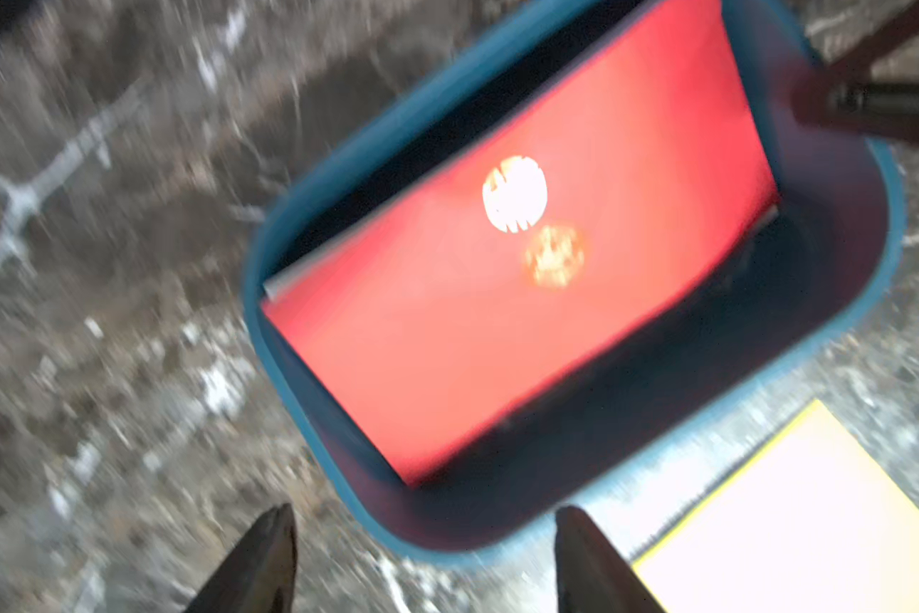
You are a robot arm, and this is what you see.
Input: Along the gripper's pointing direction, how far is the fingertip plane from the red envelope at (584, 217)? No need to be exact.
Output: Approx. 13 cm.
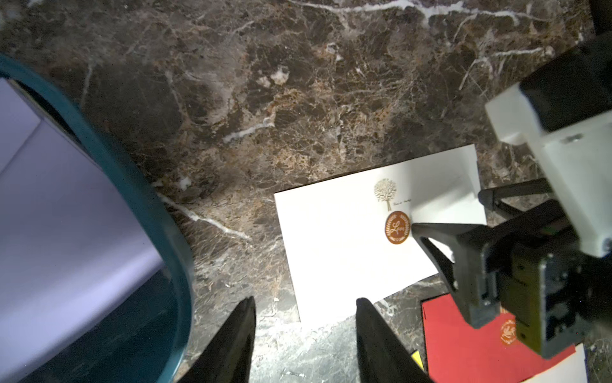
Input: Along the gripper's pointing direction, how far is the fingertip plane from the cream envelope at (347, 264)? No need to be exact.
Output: Approx. 8 cm.
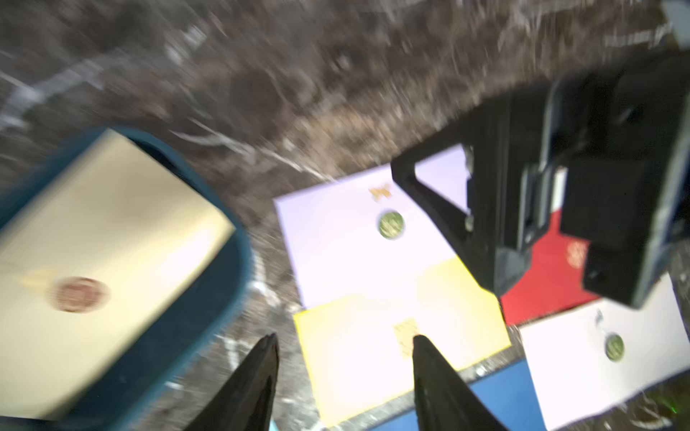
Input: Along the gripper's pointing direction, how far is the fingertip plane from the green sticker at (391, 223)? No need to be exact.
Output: Approx. 17 cm.
